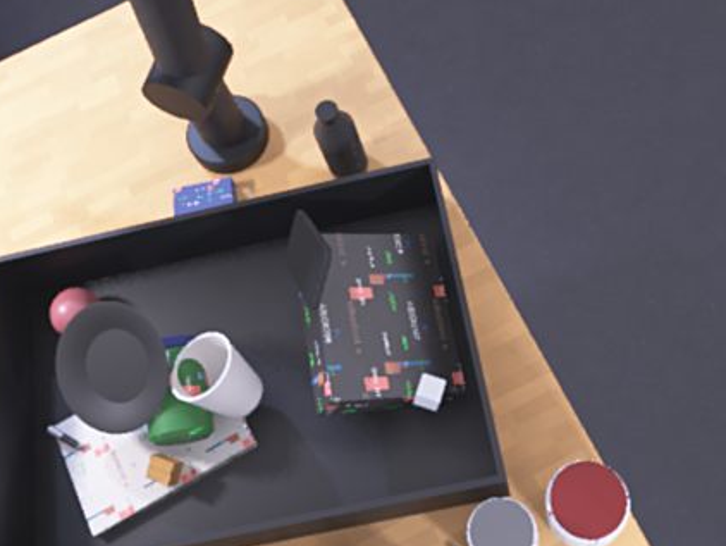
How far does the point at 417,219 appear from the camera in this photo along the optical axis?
124.8 cm

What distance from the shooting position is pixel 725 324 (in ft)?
6.71

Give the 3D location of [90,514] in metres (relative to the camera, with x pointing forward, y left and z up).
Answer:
(1.167, 0.337, -0.297)

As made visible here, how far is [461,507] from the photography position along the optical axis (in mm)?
1112

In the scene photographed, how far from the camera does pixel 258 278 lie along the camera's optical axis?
1.26 m

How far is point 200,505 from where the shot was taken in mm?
1164

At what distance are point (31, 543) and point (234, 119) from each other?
1.969 feet

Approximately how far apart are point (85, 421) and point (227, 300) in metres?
0.24

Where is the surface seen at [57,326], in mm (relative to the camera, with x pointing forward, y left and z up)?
(1227, 401, -70)

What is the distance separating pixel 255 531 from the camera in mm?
1024

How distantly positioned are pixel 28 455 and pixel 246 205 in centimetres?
42.8

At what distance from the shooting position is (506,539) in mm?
959

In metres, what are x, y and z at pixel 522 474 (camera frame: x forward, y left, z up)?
(1.113, -0.189, -0.238)

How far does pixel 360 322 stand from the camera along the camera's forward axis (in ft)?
3.60

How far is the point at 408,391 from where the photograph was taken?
108.0cm
